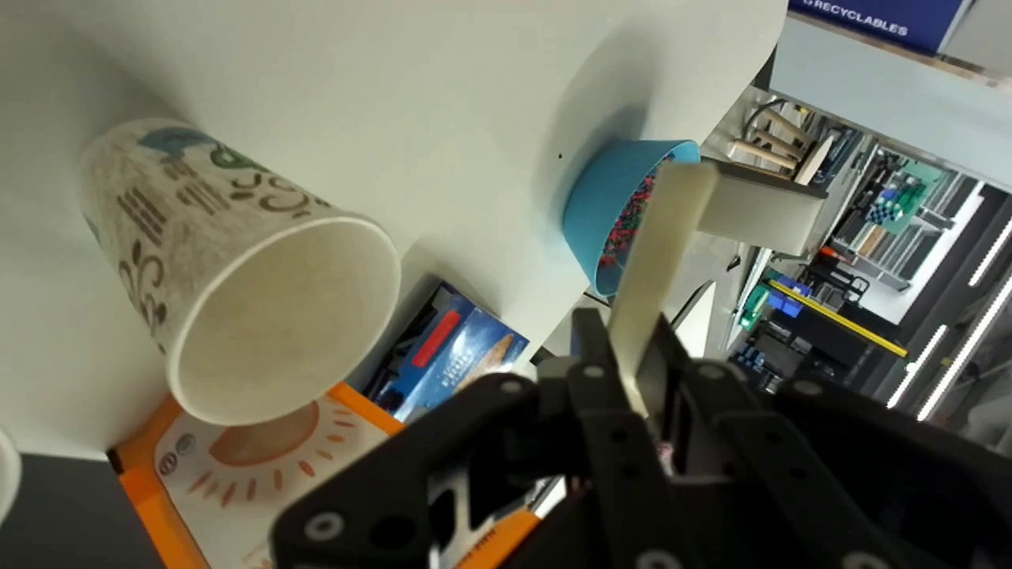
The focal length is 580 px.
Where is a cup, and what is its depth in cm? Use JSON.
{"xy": [258, 271], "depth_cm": 25.1}
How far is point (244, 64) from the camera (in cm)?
25.1
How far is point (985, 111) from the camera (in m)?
2.745
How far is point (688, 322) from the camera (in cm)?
149.1
